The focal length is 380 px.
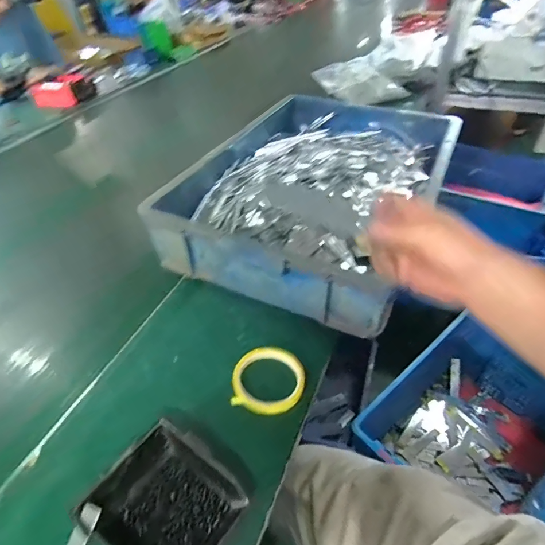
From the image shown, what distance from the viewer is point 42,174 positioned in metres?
1.283

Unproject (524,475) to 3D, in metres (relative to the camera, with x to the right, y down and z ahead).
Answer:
(0.718, 0.577, 1.082)

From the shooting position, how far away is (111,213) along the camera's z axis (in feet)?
4.913

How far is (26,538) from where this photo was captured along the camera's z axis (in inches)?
15.28

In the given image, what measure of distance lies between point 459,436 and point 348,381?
0.365m

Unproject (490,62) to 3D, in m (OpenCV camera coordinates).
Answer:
(0.864, -0.830, 1.515)

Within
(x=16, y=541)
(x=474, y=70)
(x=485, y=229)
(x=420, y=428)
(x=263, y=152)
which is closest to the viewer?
(x=16, y=541)

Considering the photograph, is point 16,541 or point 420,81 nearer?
point 16,541

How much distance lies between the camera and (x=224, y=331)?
2.025 feet

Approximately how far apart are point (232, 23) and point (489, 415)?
2517 mm

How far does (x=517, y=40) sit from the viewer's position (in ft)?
4.392

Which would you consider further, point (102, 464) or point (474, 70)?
point (474, 70)

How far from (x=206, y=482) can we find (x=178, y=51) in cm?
190.5

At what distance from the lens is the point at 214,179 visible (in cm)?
74.9

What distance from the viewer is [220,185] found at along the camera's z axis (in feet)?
2.451

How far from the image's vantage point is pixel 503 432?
112.6 cm

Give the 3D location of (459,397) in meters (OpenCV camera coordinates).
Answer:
(0.573, 0.383, 1.168)

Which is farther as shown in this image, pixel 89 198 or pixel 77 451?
pixel 89 198

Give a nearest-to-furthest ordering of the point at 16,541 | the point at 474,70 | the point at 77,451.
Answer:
the point at 16,541, the point at 77,451, the point at 474,70

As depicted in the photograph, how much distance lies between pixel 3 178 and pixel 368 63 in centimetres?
133.3

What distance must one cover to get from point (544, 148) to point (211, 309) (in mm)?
1640

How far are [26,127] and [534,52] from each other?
175.6 centimetres

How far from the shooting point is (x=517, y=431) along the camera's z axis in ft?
3.630
